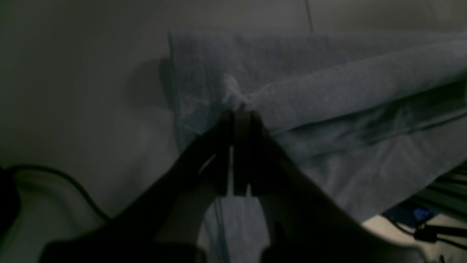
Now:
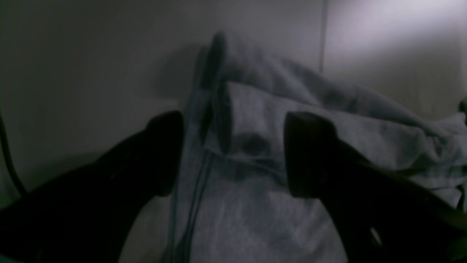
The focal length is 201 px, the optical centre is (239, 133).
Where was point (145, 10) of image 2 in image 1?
[142, 58]
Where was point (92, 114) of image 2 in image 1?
[136, 154]
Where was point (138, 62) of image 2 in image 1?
[152, 102]
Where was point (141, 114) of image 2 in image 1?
[169, 141]
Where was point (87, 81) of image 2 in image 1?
[123, 131]
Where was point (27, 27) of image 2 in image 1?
[71, 108]
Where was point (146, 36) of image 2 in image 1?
[150, 79]
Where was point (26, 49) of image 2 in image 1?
[77, 124]
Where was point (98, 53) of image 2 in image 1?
[122, 107]
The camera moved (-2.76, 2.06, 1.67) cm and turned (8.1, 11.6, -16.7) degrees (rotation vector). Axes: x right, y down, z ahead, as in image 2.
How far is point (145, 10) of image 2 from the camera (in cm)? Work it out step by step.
In image 1: (142, 58)
Lens distortion: small
Without the rotation = (142, 58) rotated by (-8.1, -11.6, 16.7) degrees = (118, 50)
Parallax in y = 50 − 10 = 40 px
Pixels from centre = 50 − 133 = -83 px
Depth = (focal length × move down − pixels from centre × move ahead) / parallax = (201 × 2.06 − (-83) × 1.67) / 40 = (414.06 − (-138.61)) / 40 = 552.67 / 40 = 13.8 cm
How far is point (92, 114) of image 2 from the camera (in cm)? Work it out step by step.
In image 1: (136, 154)
Lens distortion: small
Without the rotation = (136, 154) rotated by (-8.1, -11.6, 16.7) degrees = (69, 146)
Parallax in y = 146 − 114 = 32 px
Pixels from centre = 146 − 133 = 13 px
Depth = (focal length × move down − pixels from centre × move ahead) / parallax = (201 × 2.06 − 13 × 1.67) / 32 = (414.06 − 21.71) / 32 = 392.35 / 32 = 12.3 cm
